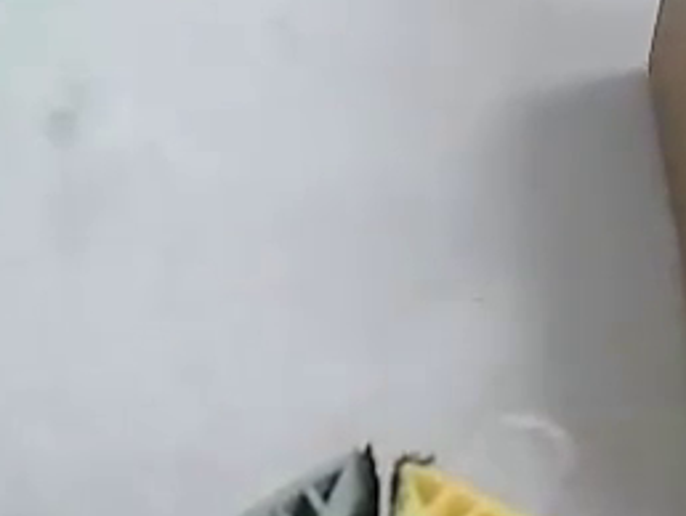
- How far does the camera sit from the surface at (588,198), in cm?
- Close to 27.0 cm.
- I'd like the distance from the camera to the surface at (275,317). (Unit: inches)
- Looks like 9.8 in.
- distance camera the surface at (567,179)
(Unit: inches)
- 10.8 in from the camera.
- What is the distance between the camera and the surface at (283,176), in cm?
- It's roughly 27.5 cm from the lens.
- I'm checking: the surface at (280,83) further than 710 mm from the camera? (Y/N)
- N.
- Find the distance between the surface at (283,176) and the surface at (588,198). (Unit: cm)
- It comes to 7.0 cm.
